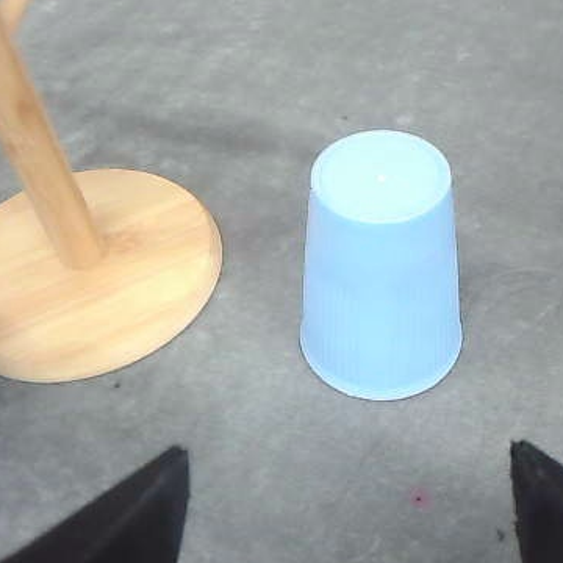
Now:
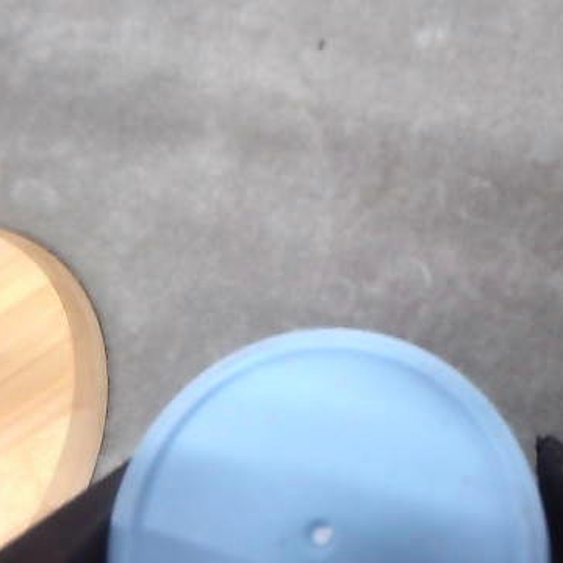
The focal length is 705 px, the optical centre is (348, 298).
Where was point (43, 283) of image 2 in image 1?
[191, 199]
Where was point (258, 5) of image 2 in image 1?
[310, 97]
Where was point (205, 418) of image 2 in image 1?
[354, 144]
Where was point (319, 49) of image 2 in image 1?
[344, 119]
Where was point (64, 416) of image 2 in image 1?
[205, 254]
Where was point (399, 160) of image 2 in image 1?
hidden
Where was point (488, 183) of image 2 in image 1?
hidden
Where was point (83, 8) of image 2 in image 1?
[205, 87]
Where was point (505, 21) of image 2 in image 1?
[442, 118]
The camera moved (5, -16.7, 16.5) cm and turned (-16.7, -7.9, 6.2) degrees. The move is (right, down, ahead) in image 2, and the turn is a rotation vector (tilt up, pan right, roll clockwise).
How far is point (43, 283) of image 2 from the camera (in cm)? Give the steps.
Same point in image 1: (191, 199)
Lens distortion: small
With the camera's turn undone = (191, 199) rotated by (16.7, 7.9, -6.2) degrees = (260, -7)
Shift in y = -7 − 283 = -290 px
Pixels from centre = -7 − 298 = -305 px
Depth = (focal length × move down − pixels from centre × move ahead) ÷ shift = (705 × (-16.7) − (-305) × 16.5) ÷ (-290) = (-11773.5 − (-5032.5)) ÷ (-290) = -6741 ÷ (-290) = 23.2 cm
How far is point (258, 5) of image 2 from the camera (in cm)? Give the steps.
Same point in image 1: (310, 97)
Lens distortion: small
With the camera's turn undone = (310, 97) rotated by (16.7, 7.9, -6.2) degrees = (373, -152)
Shift in y = -152 − 5 = -157 px
Pixels from centre = -152 − 298 = -450 px
Depth = (focal length × move down − pixels from centre × move ahead) ÷ shift = (705 × (-16.7) − (-450) × 16.5) ÷ (-157) = (-11773.5 − (-7425)) ÷ (-157) = -4348.5 ÷ (-157) = 27.7 cm
